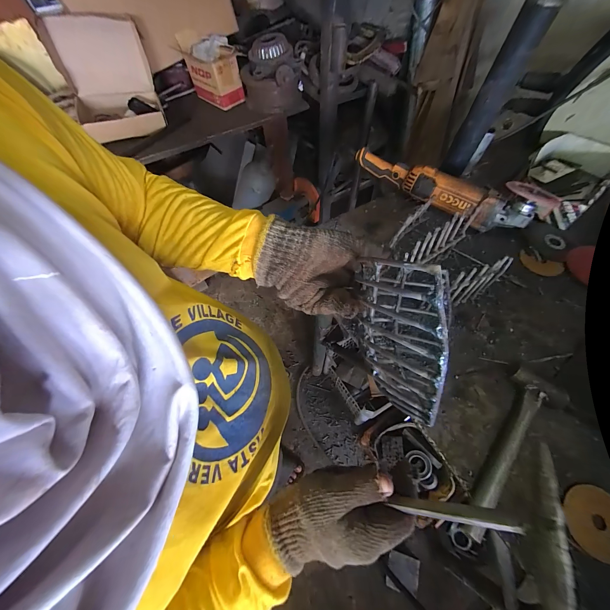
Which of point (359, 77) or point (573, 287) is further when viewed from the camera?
point (359, 77)

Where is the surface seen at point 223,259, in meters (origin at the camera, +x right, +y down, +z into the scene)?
(-0.092, -0.051, 0.306)

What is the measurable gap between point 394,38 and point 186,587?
1.701 metres

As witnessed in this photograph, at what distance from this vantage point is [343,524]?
0.760ft

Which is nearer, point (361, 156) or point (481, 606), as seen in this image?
point (361, 156)

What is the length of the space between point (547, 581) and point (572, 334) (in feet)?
1.469

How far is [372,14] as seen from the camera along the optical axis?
1.152 metres

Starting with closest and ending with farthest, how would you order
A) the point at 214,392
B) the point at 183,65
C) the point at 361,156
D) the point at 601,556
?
the point at 214,392
the point at 601,556
the point at 361,156
the point at 183,65

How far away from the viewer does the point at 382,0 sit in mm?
1105

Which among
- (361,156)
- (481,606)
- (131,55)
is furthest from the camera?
(131,55)

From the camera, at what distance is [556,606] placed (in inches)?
5.50

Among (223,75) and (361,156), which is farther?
(223,75)

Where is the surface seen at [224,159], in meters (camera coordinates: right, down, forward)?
(-0.475, -0.856, 1.593)

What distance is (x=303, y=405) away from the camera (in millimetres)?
1250

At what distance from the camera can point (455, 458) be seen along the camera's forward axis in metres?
0.363

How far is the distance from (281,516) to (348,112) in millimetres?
1325

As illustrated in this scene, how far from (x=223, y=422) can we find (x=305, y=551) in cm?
13.5

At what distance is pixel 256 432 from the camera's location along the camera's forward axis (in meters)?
0.294

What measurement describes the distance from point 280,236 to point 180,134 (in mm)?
1007

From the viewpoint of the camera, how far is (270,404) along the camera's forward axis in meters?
0.330

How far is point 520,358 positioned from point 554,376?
4.9 cm

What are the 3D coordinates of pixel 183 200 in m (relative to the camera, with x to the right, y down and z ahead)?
(-0.140, -0.120, 0.312)

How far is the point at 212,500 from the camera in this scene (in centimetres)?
22.9
